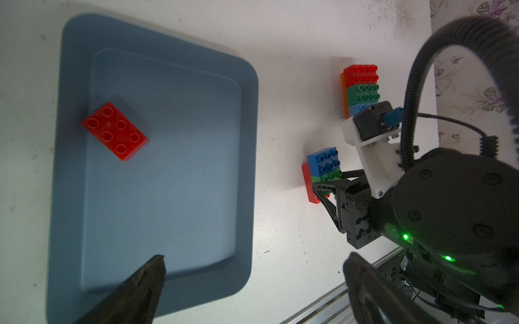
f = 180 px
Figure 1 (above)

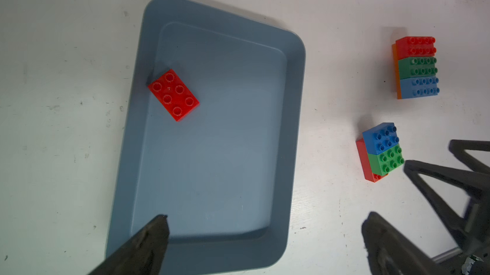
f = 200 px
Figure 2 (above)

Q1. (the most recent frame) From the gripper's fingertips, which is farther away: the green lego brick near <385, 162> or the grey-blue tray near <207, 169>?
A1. the green lego brick

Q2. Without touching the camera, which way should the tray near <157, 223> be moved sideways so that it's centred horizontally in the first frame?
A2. right

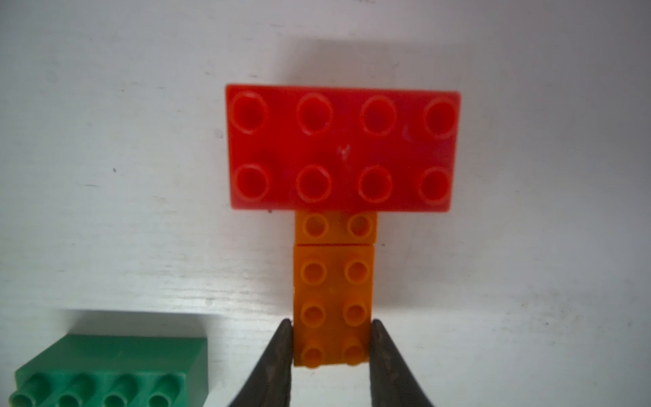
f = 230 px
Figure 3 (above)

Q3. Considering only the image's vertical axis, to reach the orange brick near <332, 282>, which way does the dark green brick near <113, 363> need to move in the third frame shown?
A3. up

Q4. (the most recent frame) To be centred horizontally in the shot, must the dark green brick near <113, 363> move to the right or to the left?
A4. right

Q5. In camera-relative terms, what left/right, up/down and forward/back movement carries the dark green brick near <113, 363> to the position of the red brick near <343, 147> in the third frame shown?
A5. right: 3.6 in; up: 3.0 in; back: 1.3 in

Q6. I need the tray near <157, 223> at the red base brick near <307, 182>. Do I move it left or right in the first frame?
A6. right

